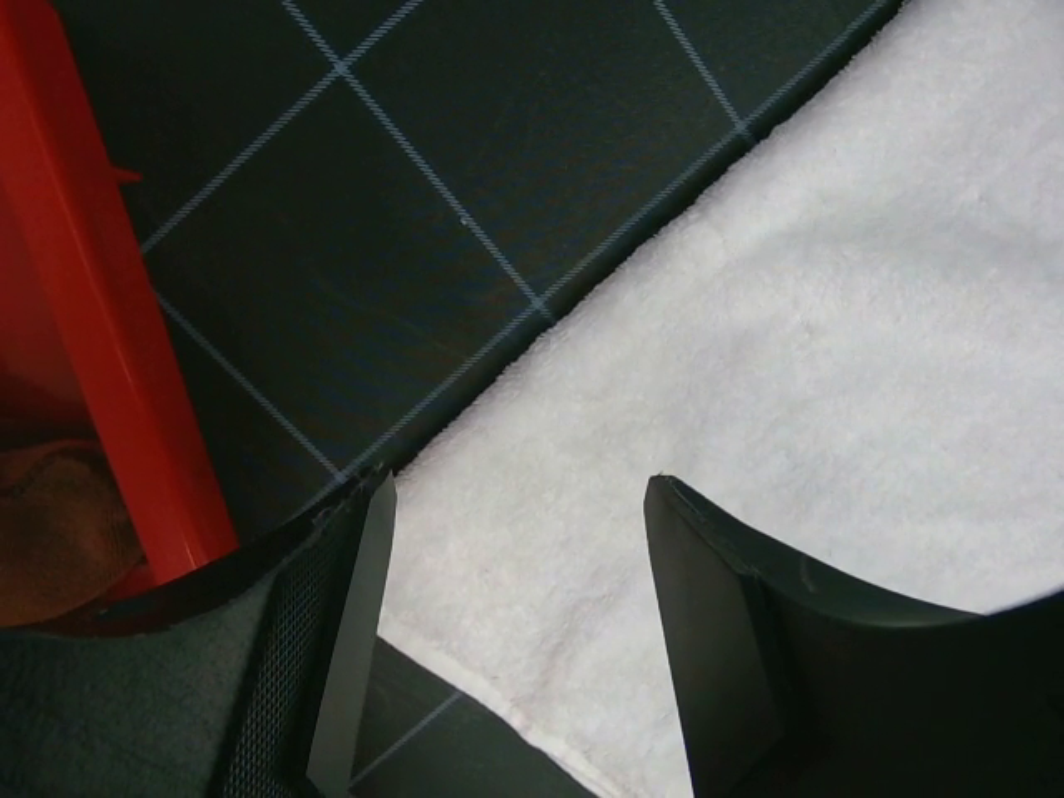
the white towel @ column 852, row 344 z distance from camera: 0.266 metres
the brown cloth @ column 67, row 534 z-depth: 0.216 metres
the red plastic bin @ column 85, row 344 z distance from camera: 0.163 metres
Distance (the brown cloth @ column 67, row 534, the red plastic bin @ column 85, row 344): 0.090 metres
